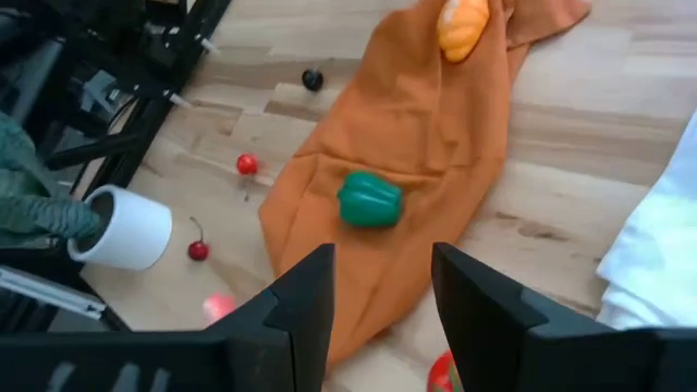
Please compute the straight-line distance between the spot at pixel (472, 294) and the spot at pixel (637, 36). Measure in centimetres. Just about 31.1 cm.
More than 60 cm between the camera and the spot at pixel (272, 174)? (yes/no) No.
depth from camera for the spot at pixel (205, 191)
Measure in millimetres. It's 461 mm away.
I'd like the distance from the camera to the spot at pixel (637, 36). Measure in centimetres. I'd say 27.2 cm.
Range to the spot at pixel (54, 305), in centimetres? The spot at pixel (54, 305) sits about 50.1 cm away.
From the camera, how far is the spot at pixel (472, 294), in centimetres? The camera is 7.7 cm from the spot at pixel (472, 294).
